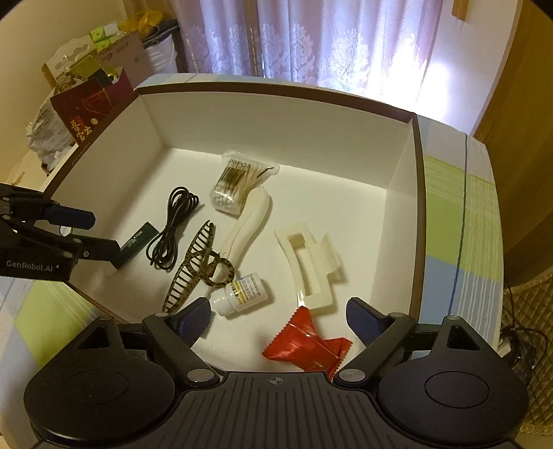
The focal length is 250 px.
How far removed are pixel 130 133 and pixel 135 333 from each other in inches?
12.02

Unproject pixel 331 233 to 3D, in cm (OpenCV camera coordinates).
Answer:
(5.9, -0.6, 26.9)

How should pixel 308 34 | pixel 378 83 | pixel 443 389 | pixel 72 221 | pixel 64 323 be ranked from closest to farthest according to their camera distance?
1. pixel 443 389
2. pixel 72 221
3. pixel 64 323
4. pixel 308 34
5. pixel 378 83

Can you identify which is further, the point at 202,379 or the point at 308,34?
the point at 308,34

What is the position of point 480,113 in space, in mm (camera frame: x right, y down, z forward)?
(370, -228, 312)

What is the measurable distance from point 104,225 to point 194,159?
0.505ft

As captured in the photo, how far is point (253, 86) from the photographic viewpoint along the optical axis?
0.760 ft

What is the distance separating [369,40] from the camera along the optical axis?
872 mm

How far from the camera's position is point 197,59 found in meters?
1.256

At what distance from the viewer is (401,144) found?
227 millimetres

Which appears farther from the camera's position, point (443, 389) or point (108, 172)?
point (108, 172)

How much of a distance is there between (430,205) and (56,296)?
50.5cm

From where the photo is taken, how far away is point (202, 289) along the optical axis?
249 mm

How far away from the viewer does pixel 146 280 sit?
0.840ft

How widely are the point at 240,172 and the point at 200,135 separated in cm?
9.4

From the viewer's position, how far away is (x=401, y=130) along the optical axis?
0.213 m

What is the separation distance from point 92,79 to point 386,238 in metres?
0.377

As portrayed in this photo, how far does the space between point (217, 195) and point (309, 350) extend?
0.594ft

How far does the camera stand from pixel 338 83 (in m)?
1.165

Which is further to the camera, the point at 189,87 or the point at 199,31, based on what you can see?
the point at 199,31

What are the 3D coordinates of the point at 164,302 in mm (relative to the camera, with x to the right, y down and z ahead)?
(-112, 63, 239)

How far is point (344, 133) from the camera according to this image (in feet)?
0.801

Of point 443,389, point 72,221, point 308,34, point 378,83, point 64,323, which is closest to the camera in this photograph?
point 443,389
